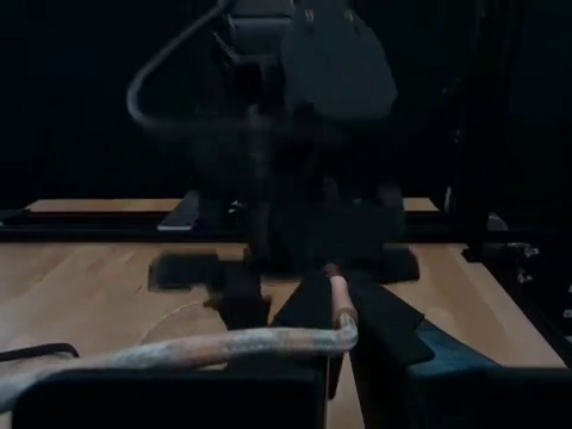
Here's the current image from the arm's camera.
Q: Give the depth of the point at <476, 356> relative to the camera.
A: 5.9 centimetres
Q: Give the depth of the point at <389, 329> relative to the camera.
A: 6.9 centimetres
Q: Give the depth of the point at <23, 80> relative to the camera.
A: 109.2 centimetres
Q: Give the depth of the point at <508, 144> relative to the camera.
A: 50.2 centimetres
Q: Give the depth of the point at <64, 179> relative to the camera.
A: 117.5 centimetres
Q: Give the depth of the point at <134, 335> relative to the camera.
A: 38.1 centimetres
